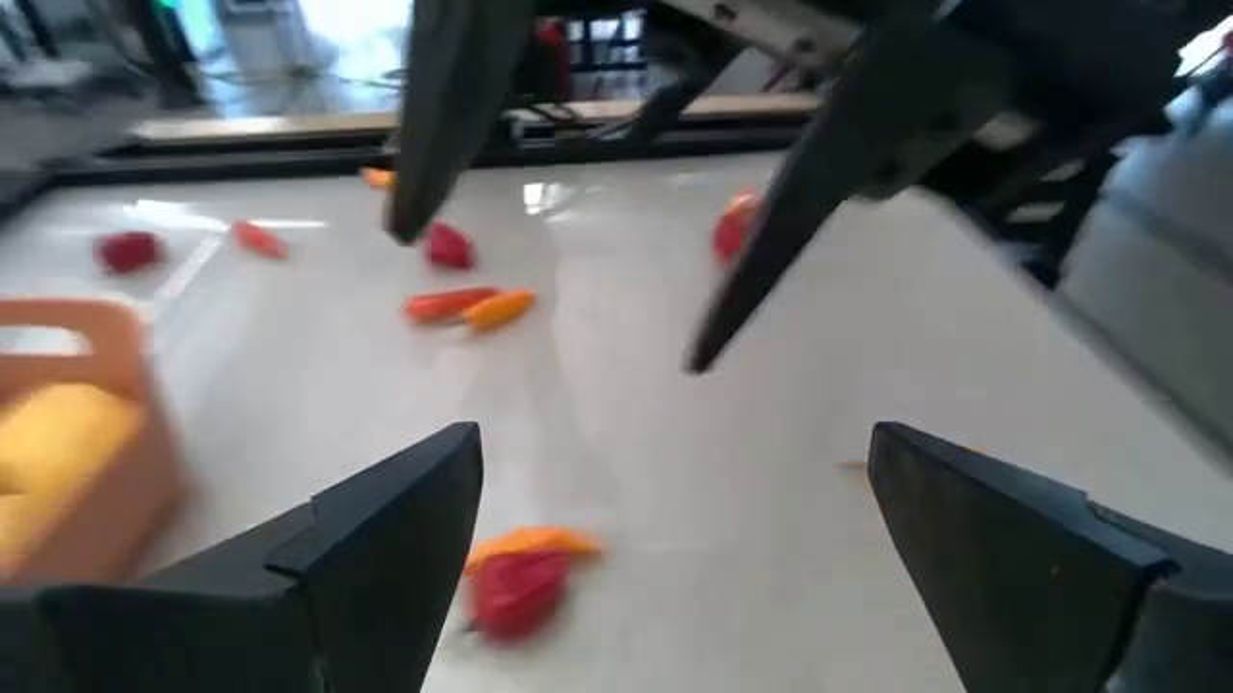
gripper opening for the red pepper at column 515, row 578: 3.2 centimeters
